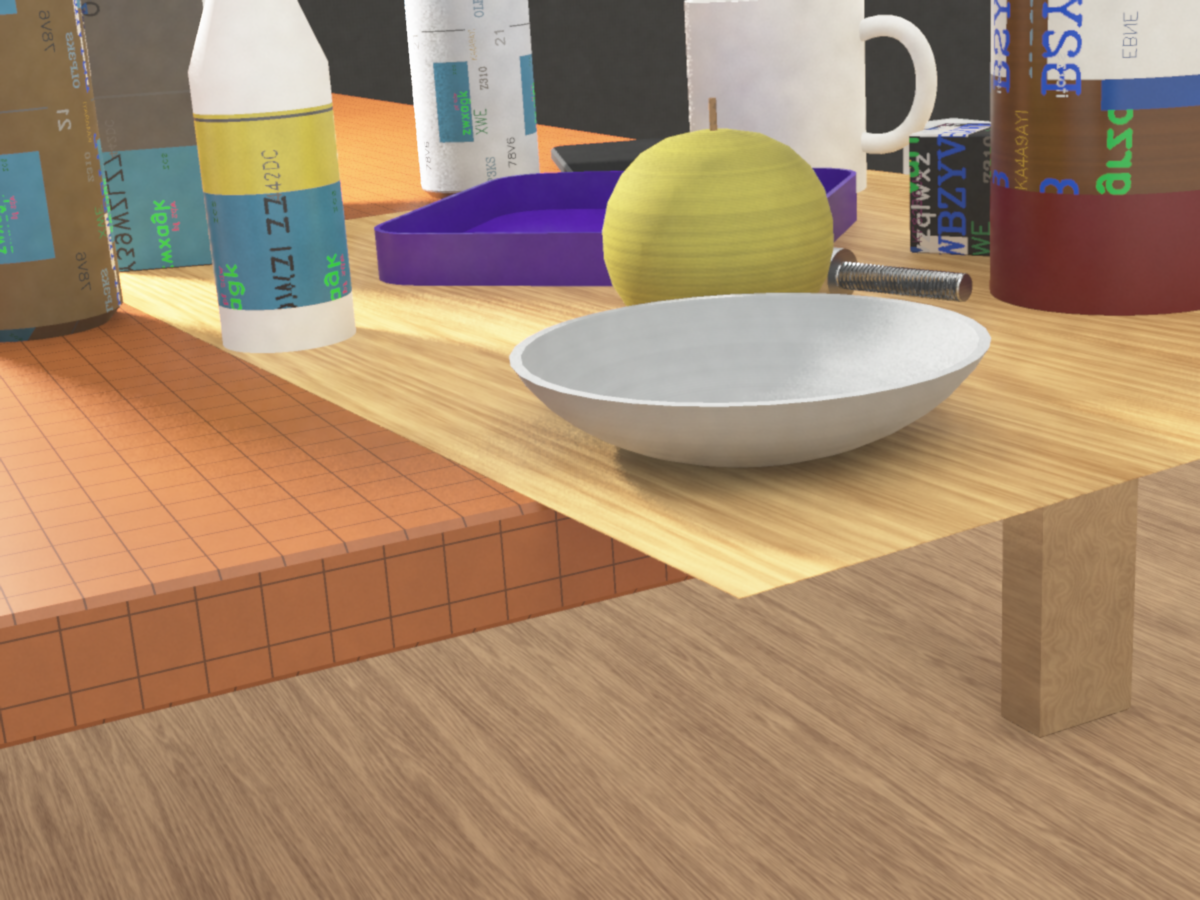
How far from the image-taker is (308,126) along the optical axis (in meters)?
0.56

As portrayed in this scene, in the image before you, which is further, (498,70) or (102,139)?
(498,70)

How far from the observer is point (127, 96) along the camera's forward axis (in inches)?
28.76

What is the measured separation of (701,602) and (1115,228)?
7.045ft

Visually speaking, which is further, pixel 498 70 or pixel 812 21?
pixel 498 70

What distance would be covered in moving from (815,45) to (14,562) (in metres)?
0.53

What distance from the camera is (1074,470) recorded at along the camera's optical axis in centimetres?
40.2

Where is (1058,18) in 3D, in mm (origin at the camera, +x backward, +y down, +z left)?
(-536, -138, -146)

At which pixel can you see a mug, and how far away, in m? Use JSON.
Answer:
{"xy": [799, 75], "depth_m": 0.811}

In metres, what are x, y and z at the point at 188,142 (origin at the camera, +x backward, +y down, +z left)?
(-0.739, -0.135, 0.181)

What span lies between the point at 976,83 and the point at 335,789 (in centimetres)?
325.8

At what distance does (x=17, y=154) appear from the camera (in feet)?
1.97

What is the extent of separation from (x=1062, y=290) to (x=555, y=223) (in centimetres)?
29.6

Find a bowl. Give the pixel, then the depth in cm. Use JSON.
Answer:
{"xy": [750, 368], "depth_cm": 48.5}

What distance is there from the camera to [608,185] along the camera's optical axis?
0.82 meters

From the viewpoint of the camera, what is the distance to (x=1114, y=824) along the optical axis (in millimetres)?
1942

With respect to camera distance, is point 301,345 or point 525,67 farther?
point 525,67

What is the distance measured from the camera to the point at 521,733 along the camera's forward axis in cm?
226.2

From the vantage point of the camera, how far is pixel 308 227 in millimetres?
569
